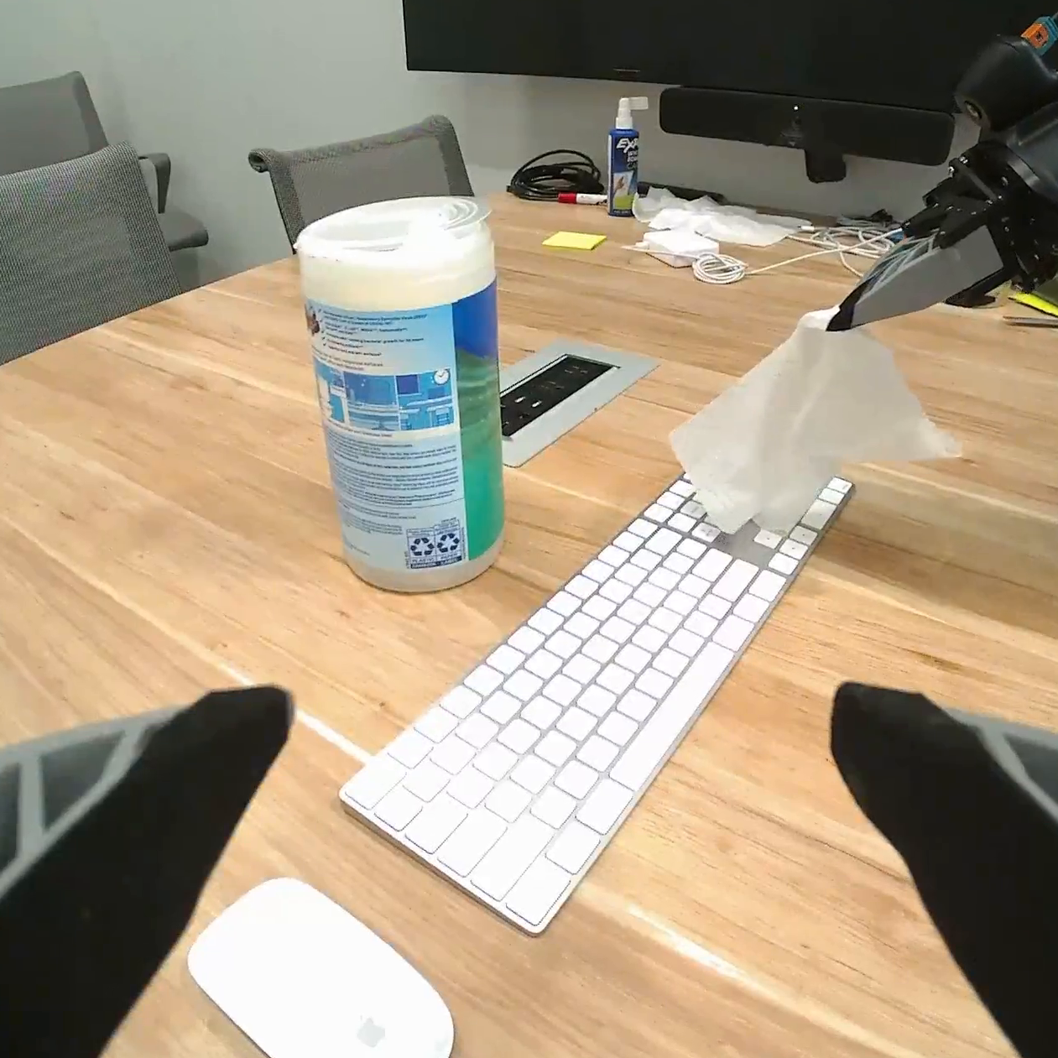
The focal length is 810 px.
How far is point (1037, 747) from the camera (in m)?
0.081
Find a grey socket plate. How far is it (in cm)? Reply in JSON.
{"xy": [628, 368], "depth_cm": 80.7}
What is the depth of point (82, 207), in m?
1.002
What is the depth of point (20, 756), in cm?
7.6
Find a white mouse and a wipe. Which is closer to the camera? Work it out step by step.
White mouse: pixel (300, 976), depth: about 28.5 cm
Wipe: pixel (822, 403), depth: about 46.0 cm
Compare the depths: 28.5 < 46.0
Closer to the camera: white mouse
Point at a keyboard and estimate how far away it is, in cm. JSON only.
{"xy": [532, 762], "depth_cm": 38.6}
